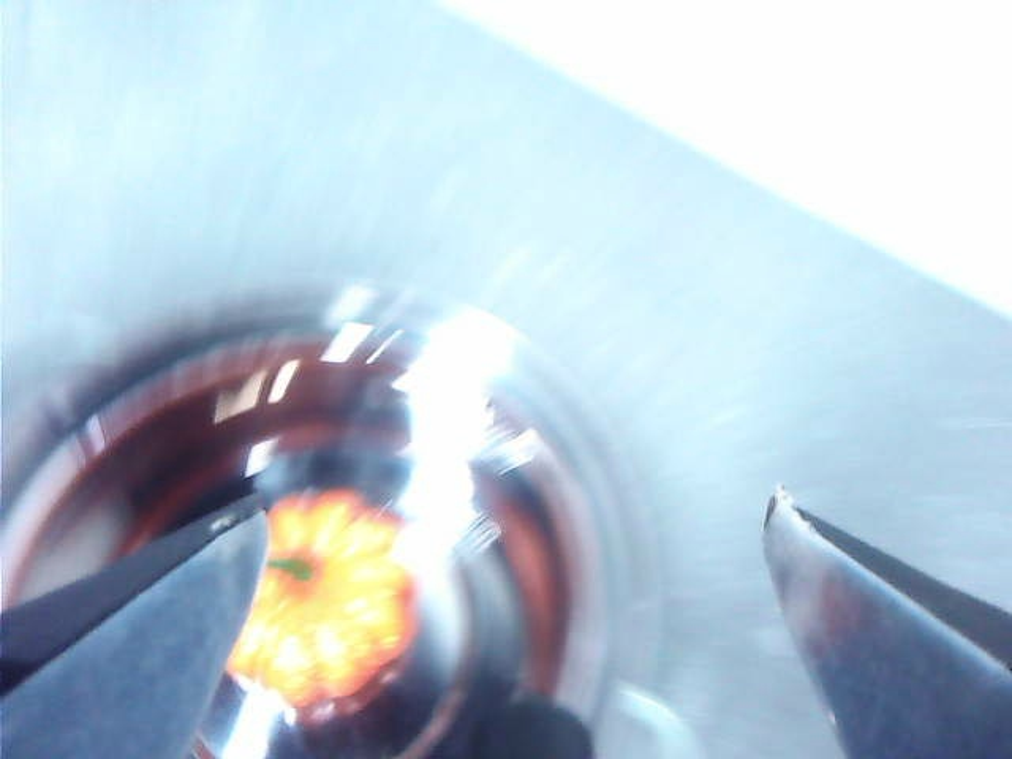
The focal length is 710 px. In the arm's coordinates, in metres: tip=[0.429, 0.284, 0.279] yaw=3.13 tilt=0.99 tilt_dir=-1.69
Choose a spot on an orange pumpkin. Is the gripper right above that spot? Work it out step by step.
Orange pumpkin: pixel (324, 601)
Spot straight below the gripper: (422, 723)
Gap right in the image ≈ -0.045 m
Gap up in the image ≈ 0.029 m
Image right, in the arm's axes = (cos(yaw), sin(yaw)) = (cos(3.13), sin(3.13)) = (-1.000, 0.012)
Image up, in the arm's axes = (-sin(yaw), cos(yaw)) = (-0.012, -1.000)
Move = gap right * image right + gap up * image up = -0.045 * (-1.000, 0.012) + 0.029 * (-0.012, -1.000) = (0.045, -0.030) m
Target = tip + move = (0.429, 0.284) + (0.045, -0.030) = (0.474, 0.254) m
Distance to move = sqrt(0.045^2 + (-0.030)^2) = 0.054 m
Lined up (within 0.02 m)? 0.054 >= 0.02, so no
